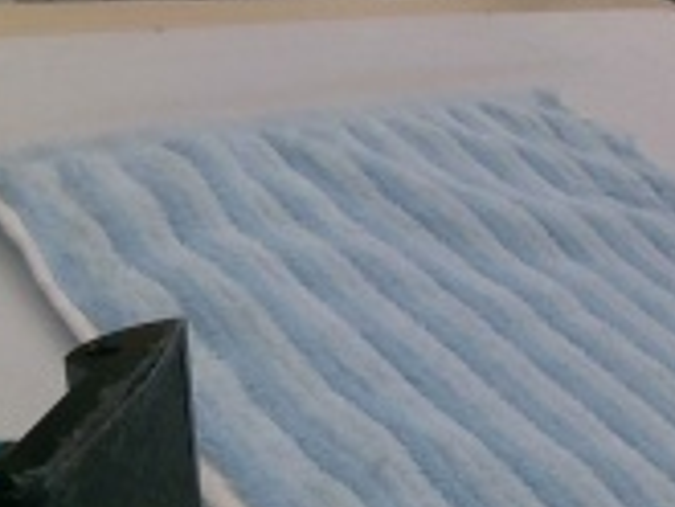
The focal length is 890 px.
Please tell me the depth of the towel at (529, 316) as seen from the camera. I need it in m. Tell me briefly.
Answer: From where the picture was taken, the towel at (529, 316) is about 0.260 metres away.
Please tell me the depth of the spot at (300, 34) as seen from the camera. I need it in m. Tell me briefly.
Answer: From where the picture was taken, the spot at (300, 34) is about 0.406 metres away.
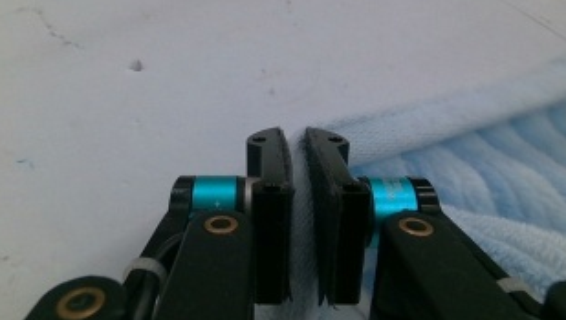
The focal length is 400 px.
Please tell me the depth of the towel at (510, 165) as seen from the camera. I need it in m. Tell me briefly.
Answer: From where the picture was taken, the towel at (510, 165) is about 0.154 metres away.
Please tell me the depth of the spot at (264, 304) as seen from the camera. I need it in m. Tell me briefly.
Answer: From where the picture was taken, the spot at (264, 304) is about 0.086 metres away.
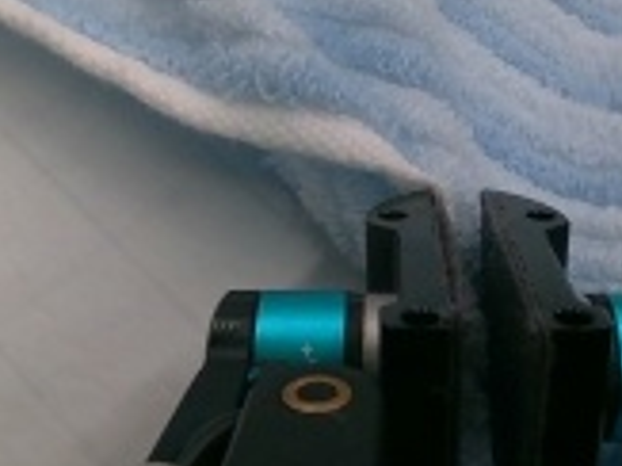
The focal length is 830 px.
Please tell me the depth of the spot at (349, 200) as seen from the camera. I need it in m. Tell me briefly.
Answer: From where the picture was taken, the spot at (349, 200) is about 0.101 metres away.
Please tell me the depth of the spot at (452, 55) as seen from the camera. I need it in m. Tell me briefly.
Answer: From where the picture was taken, the spot at (452, 55) is about 0.127 metres away.
